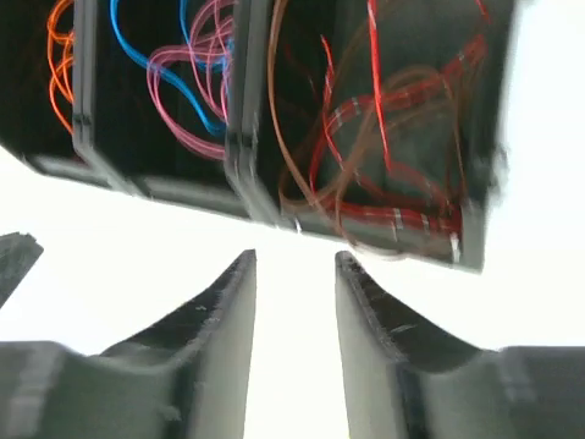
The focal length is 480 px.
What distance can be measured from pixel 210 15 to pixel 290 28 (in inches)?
4.11

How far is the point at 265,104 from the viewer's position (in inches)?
9.44

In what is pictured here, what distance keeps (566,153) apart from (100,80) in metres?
0.271

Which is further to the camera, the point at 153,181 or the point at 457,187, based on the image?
the point at 153,181

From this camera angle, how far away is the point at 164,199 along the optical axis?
334mm

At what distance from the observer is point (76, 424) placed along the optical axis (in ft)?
0.122

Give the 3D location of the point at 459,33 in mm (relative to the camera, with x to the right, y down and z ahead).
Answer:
(91, -102, 255)

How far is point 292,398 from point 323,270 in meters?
0.100

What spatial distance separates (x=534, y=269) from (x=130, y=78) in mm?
271

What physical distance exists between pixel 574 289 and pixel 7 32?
1.371ft

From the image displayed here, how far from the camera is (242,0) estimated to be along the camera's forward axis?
0.764ft

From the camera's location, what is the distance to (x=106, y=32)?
29.0 cm

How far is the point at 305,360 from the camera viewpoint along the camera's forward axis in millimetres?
336

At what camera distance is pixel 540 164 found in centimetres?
24.9

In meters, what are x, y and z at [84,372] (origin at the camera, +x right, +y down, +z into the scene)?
(-0.017, 0.012, 0.038)

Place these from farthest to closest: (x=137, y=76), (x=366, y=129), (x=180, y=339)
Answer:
1. (x=137, y=76)
2. (x=366, y=129)
3. (x=180, y=339)

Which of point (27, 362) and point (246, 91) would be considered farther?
point (246, 91)

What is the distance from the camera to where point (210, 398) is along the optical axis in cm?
7.2

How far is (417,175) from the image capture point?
277 millimetres

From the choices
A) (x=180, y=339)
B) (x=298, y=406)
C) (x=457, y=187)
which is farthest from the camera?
(x=298, y=406)

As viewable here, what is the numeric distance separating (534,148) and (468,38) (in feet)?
0.226

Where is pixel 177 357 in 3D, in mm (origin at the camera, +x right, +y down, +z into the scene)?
(-16, 20, 69)

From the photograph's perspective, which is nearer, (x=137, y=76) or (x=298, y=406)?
(x=137, y=76)
